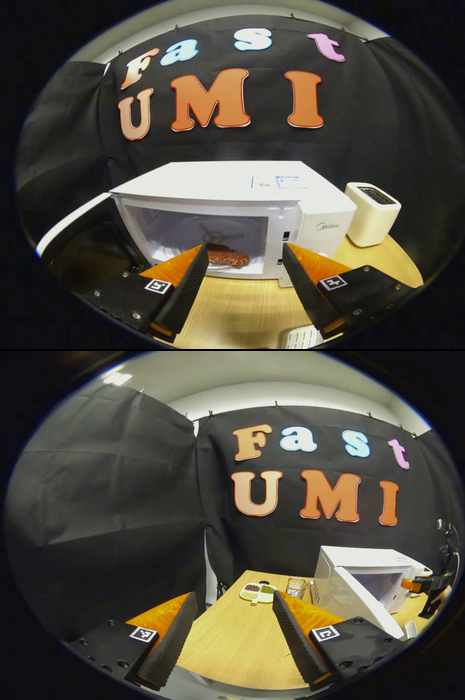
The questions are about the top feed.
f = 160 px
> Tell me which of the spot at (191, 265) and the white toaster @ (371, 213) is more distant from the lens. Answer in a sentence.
The white toaster @ (371, 213) is the farther one.
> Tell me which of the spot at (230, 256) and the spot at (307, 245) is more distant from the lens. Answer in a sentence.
The spot at (230, 256) is the farther one.
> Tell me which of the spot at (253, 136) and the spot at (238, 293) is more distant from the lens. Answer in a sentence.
The spot at (253, 136) is the farther one.
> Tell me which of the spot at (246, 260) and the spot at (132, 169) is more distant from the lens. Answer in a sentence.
The spot at (132, 169) is the farther one.
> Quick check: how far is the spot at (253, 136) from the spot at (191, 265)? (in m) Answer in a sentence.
I'd say 0.600 m.
